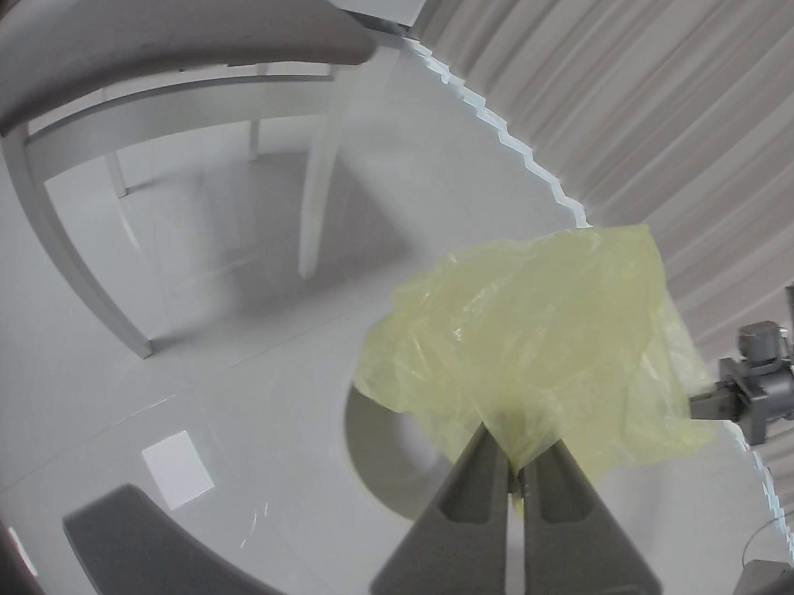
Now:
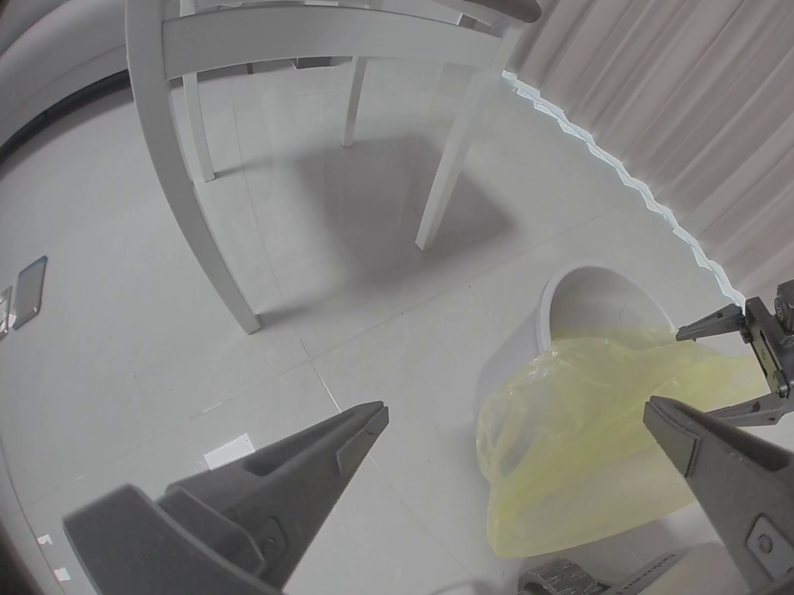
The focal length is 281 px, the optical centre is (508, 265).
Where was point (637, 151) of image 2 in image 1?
[574, 169]
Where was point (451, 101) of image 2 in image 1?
[380, 108]
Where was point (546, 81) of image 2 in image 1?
[492, 90]
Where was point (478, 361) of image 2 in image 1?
[347, 397]
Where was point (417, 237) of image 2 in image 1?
[300, 266]
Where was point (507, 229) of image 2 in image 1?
[403, 254]
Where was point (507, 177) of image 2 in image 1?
[419, 195]
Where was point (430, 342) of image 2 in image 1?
[300, 376]
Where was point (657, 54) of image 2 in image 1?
[603, 72]
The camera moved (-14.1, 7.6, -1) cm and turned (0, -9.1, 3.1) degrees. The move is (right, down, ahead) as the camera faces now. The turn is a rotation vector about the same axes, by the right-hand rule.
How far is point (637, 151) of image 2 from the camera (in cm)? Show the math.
In image 1: (574, 169)
Lens distortion: too large to triangulate
Estimated depth ≈ 128.1 cm
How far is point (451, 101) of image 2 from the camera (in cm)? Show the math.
In image 1: (380, 108)
Lens distortion: too large to triangulate
Estimated depth ≈ 102.5 cm
